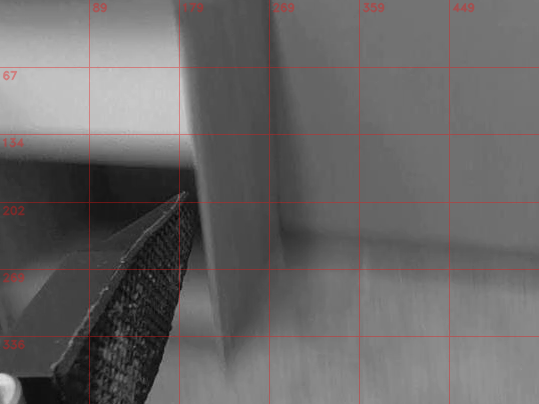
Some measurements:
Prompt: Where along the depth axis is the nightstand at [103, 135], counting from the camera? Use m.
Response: 0.714 m.

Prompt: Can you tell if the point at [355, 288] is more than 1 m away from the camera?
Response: No.

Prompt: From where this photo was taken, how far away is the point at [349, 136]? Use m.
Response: 0.912 m.

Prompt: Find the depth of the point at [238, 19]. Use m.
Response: 0.779 m.

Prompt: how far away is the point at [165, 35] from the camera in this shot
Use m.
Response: 0.641 m.

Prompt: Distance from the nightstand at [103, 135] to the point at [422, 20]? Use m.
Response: 0.507 m.

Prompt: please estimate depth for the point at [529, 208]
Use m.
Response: 0.816 m.

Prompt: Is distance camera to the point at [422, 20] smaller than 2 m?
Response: Yes.

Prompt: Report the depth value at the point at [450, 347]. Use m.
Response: 0.704 m.

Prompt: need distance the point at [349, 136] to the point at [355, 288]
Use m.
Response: 0.216 m.

